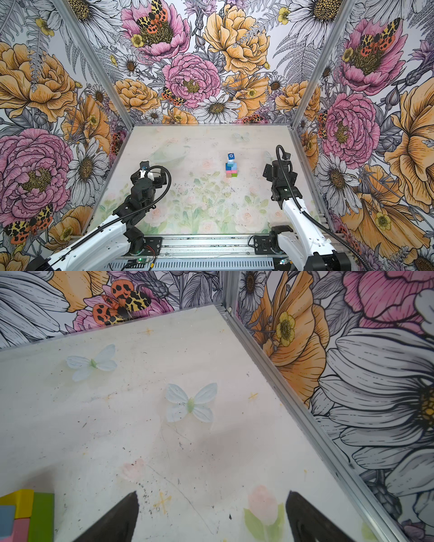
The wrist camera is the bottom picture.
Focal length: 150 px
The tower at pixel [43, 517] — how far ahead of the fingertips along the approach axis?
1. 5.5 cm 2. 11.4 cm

1

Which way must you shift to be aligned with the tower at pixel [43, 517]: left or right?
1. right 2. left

2

